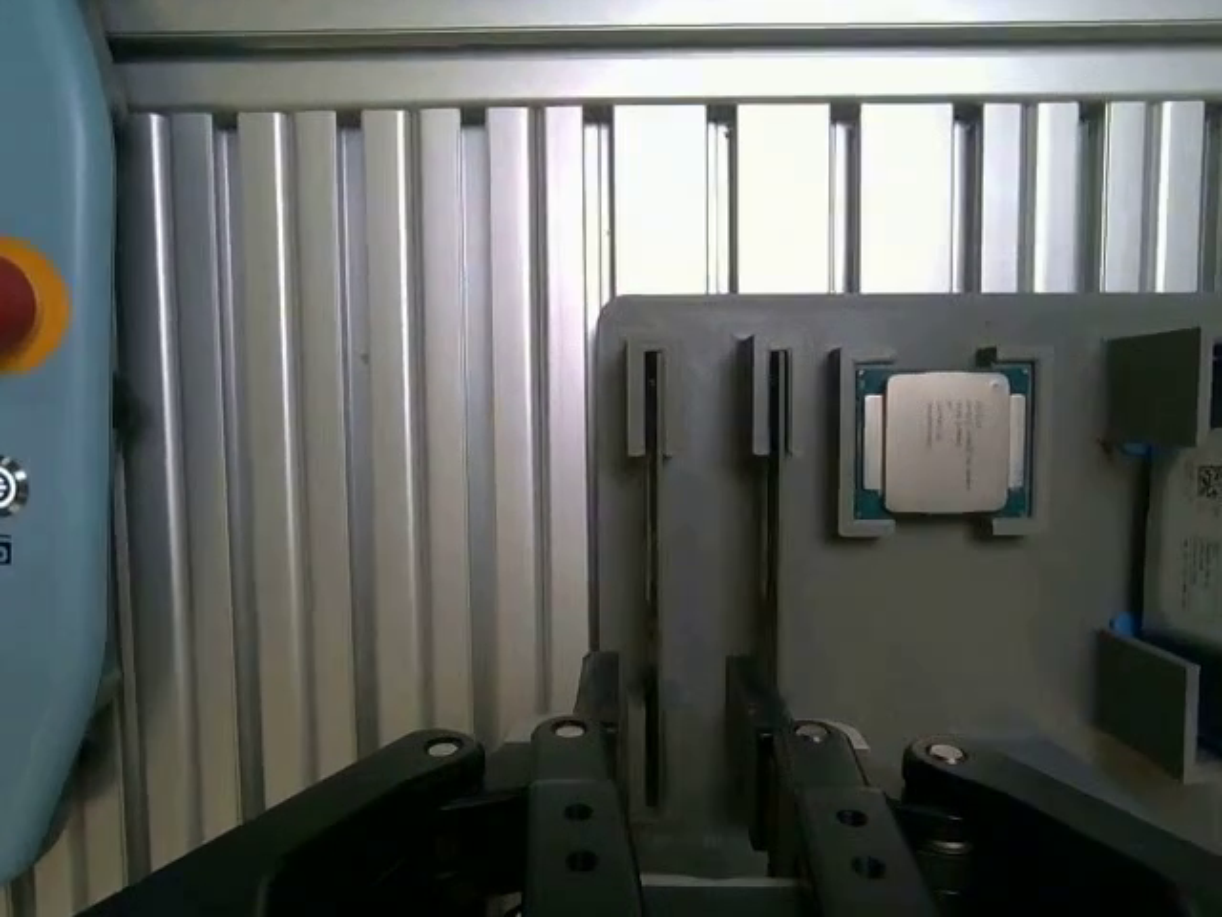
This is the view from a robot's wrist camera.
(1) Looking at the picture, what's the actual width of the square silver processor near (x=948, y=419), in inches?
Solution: ~1.5 in
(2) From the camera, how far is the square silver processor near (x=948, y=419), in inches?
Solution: ~8.8 in
